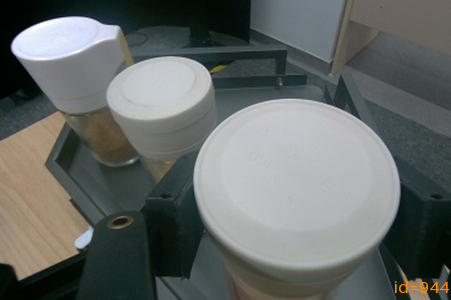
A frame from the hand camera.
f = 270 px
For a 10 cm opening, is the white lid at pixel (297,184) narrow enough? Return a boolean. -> true
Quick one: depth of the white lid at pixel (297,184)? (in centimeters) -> 6.9 cm, roughly.
